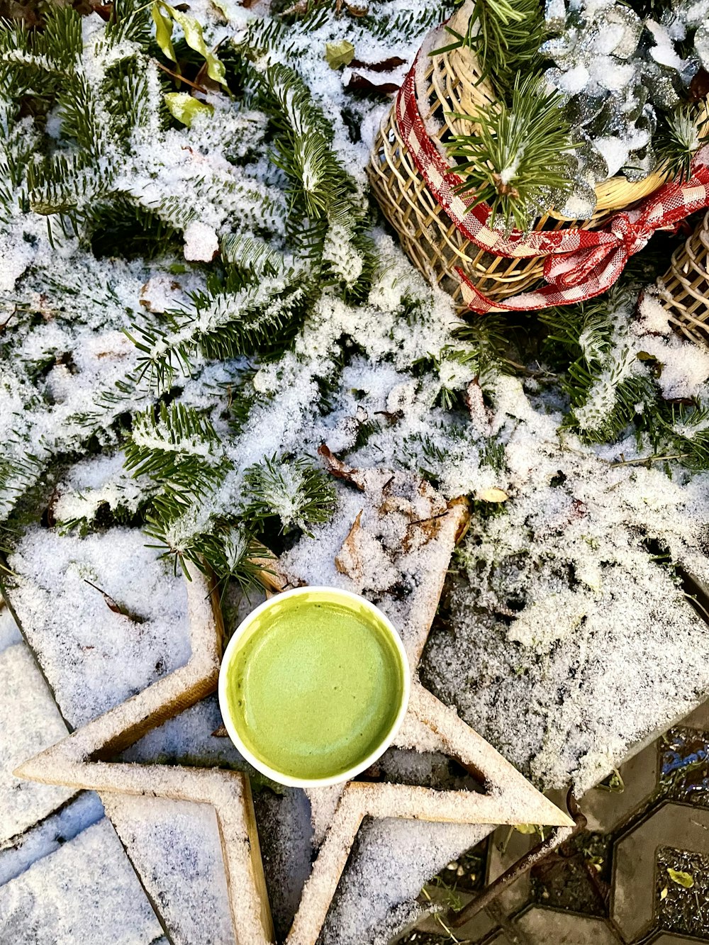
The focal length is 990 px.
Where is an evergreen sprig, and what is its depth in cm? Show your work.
Location: (220, 326)
Edges: (140, 358), (306, 292)
Size in pixels = √((306 − 140)² + (358 − 292)²) = 179 px
Actual size ≈ 7.9 cm
Depth = focal length × actual size ÷ size in pixels = 990 × 7.9 ÷ 179 = 43.7 cm
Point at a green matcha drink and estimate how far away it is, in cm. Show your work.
Location: (314, 686)
Edges: (278, 779), (350, 593)
Size in pixels = √((350 − 278)² + (779 − 593)²) = 199 px
Actual size ≈ 8.7 cm
Depth = focal length × actual size ÷ size in pixels = 990 × 8.7 ÷ 199 = 43.3 cm
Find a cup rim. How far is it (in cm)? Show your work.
Location: (379, 746)
Edges: (286, 786), (339, 588)
Size in pixels = √((339 − 286)² + (786 − 588)²) = 205 px
Actual size ≈ 8.6 cm
Depth = focal length × actual size ÷ size in pixels = 990 × 8.6 ÷ 205 = 41.5 cm
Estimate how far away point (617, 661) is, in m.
0.480
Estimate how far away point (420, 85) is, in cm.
39.9
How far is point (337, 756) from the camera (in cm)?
42.8
